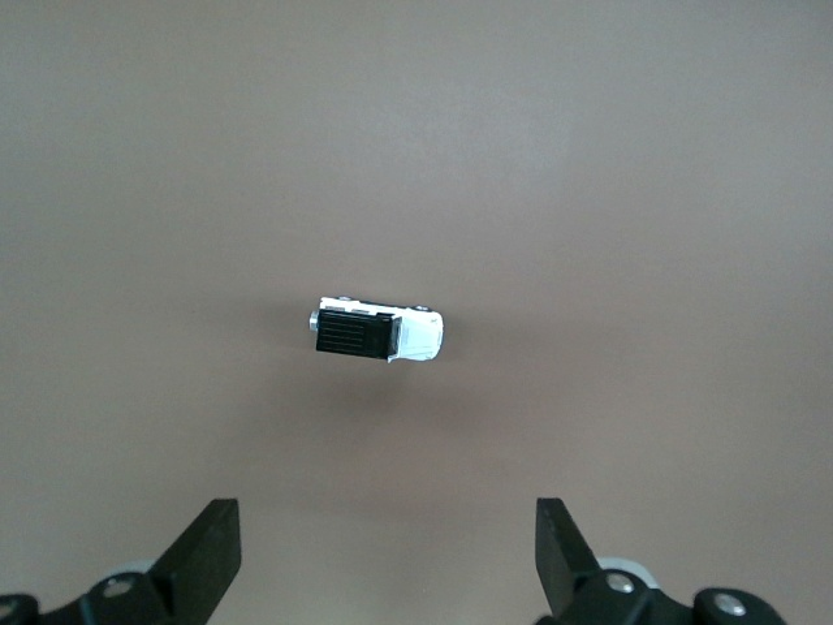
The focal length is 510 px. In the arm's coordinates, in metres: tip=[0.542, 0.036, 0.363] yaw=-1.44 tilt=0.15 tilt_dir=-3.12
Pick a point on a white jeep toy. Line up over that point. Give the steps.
White jeep toy: at (352, 326)
Spot straight below the gripper: (416, 295)
Error right in the picture ≈ -0.060 m
Error up in the picture ≈ -0.018 m
Picture right, in the arm's axes = (cos(yaw), sin(yaw)) = (cos(-1.44), sin(-1.44)) = (0.130, -0.991)
Picture up, in the arm's axes = (-sin(yaw), cos(yaw)) = (0.991, 0.130)
Move = error right × picture right + error up × picture up = -0.060 × (0.130, -0.991) + (-0.018) × (0.991, 0.130) = (-0.026, 0.057) m
New position = tip + move = (0.542, 0.036) + (-0.026, 0.057) = (0.516, 0.093) m
Length of the move = √((-0.026)² + 0.057²) = 0.063 m
Lined up already (within 0.02 m)? 0.063 ≥ 0.02, so no
